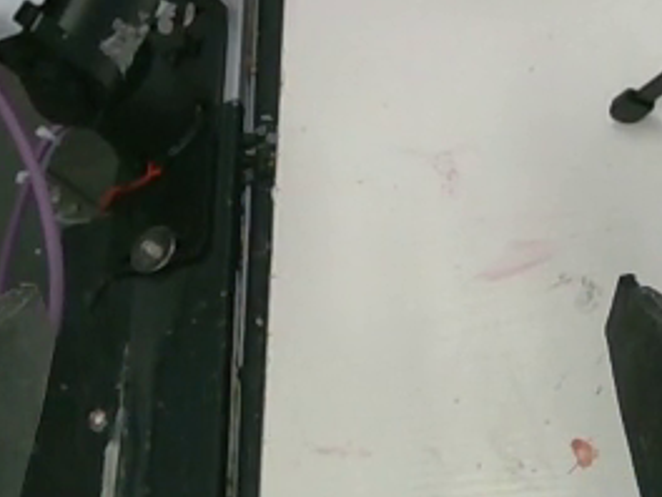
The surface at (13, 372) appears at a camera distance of 0.137 m.
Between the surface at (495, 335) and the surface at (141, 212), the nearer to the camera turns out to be the surface at (495, 335).
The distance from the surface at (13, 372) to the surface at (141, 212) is 0.473 m.
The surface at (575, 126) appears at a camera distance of 0.494 m.
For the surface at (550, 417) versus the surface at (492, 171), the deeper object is the surface at (492, 171).
